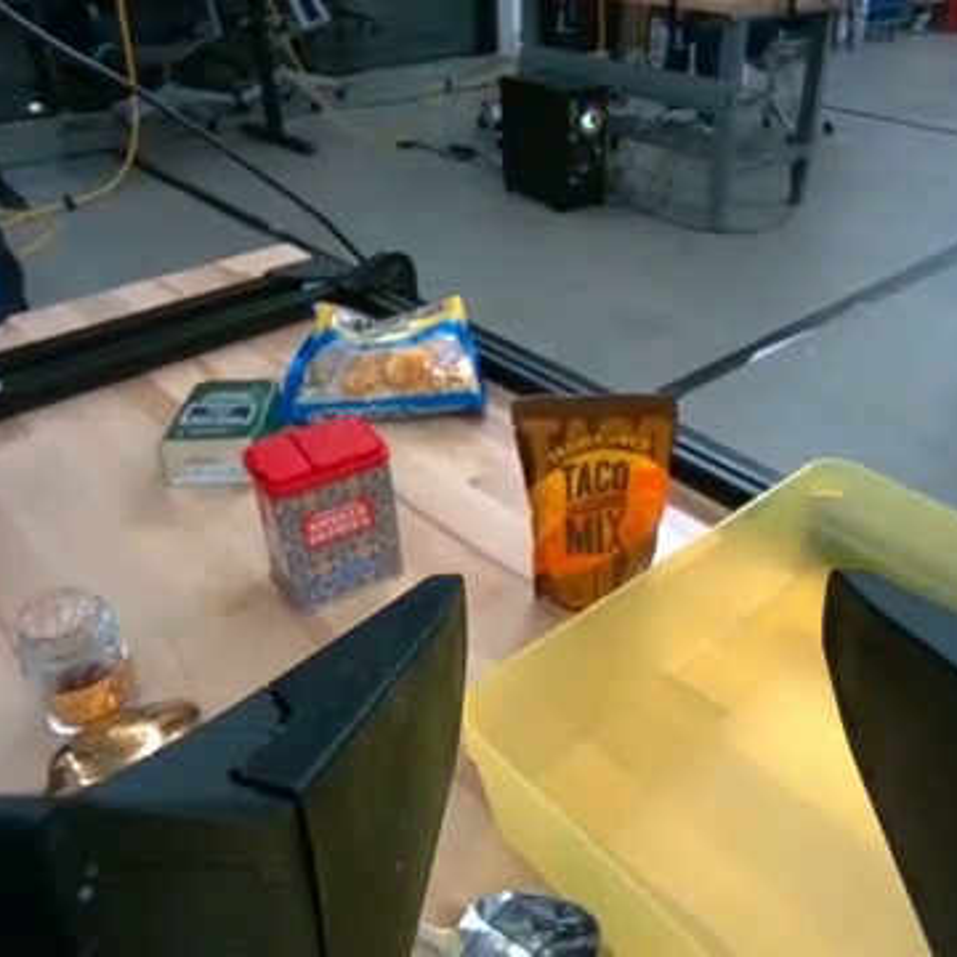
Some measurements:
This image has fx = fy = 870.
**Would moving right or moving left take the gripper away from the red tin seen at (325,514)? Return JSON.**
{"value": "right"}

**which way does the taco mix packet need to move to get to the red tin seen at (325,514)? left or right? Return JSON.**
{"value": "left"}

